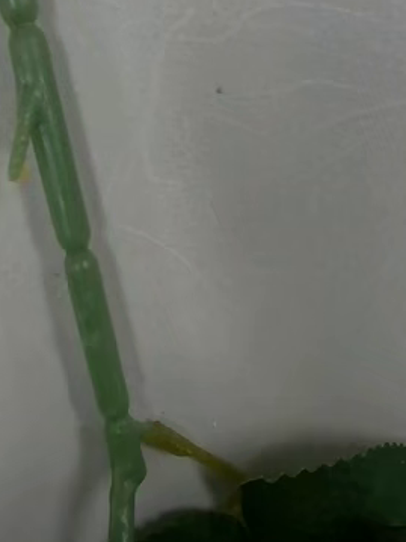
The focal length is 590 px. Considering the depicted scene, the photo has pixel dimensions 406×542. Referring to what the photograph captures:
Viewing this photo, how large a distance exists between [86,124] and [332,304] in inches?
2.24

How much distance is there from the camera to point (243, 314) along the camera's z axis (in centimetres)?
11.1

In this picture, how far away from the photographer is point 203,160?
0.10 m

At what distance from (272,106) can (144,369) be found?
0.05 metres

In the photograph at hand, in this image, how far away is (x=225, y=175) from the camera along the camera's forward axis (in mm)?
102

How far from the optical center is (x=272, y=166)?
0.10 meters

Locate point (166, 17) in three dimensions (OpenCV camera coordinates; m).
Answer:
(-0.006, -0.040, 0.092)

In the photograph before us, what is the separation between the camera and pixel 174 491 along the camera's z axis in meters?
0.12

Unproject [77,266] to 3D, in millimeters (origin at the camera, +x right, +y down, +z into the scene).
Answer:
(-21, -1, 97)

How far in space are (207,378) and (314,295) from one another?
0.03 meters

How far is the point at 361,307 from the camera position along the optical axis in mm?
118

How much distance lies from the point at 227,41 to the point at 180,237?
33mm

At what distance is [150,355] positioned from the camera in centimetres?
10.8

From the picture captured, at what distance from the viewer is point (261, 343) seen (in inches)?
4.48

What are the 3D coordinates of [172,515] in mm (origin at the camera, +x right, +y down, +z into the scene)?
(-6, 48, 118)

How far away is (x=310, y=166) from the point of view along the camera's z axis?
107 millimetres

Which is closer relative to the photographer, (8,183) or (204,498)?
(8,183)

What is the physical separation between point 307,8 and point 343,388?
0.235 ft

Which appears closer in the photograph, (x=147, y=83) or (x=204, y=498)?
(x=147, y=83)

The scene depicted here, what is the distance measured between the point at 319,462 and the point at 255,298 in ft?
0.13
